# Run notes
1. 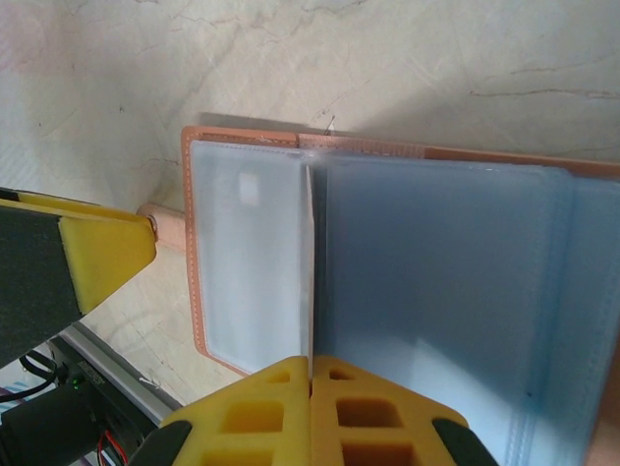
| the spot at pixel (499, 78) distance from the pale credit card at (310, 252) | 3 in |
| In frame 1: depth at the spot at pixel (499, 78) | 3 in |
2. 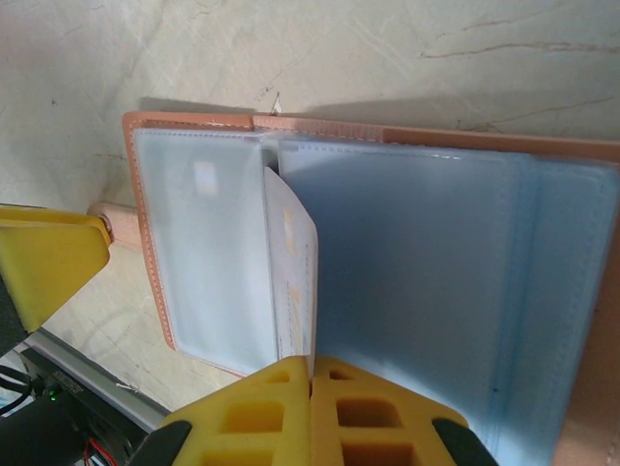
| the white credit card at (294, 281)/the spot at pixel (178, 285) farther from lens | the spot at pixel (178, 285) |
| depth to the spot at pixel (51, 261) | 5 in |
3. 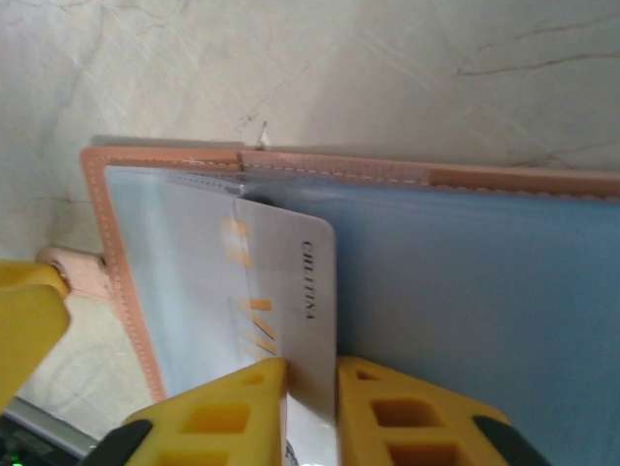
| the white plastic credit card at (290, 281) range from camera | 3 in |
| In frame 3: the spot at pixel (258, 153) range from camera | 3 in |
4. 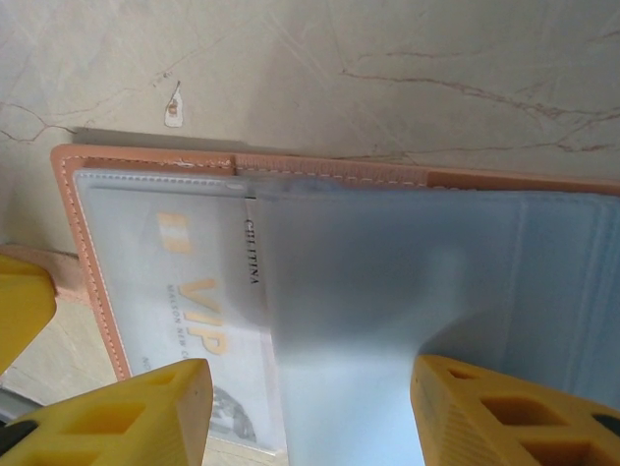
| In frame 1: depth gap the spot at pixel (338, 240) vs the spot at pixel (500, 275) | 1 in |
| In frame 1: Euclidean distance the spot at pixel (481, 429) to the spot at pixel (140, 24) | 8 in |
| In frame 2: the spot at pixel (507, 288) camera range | 3 in |
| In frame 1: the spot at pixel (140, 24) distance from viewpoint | 7 in |
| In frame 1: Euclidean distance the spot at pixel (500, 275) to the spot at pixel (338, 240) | 2 in |
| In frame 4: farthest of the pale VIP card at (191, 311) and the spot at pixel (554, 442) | the pale VIP card at (191, 311) |
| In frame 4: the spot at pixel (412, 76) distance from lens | 3 in |
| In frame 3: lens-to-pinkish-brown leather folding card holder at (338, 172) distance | 3 in |
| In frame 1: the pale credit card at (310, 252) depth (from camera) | 5 in |
